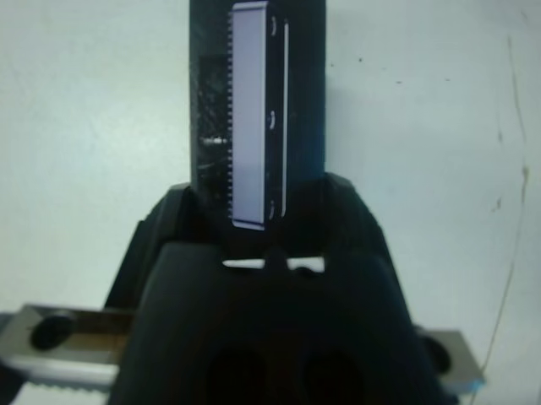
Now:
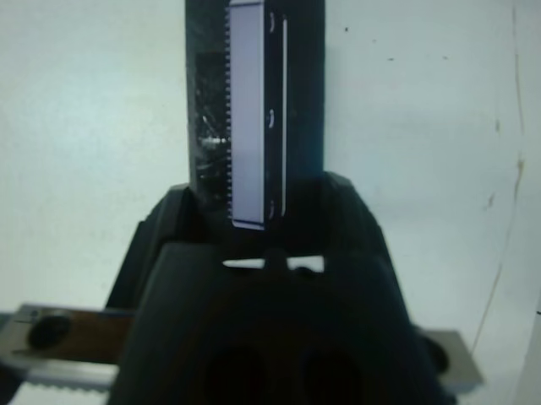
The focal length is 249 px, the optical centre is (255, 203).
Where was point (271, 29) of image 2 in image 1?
moved
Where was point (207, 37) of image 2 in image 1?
moved
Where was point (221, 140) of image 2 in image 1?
moved
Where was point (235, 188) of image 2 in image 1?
moved
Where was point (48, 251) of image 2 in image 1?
[119, 230]
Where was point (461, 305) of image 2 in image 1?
[475, 301]
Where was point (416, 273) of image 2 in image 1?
[429, 268]
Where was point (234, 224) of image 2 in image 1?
moved
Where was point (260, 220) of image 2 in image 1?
moved
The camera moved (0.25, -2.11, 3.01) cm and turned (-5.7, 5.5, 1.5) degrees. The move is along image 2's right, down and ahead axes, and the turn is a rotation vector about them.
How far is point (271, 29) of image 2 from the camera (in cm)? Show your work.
Same point in image 1: it moved, so can't triangulate
Depth ≈ 9.2 cm
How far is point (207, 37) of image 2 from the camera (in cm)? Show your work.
Same point in image 1: it moved, so can't triangulate
Depth ≈ 9.7 cm
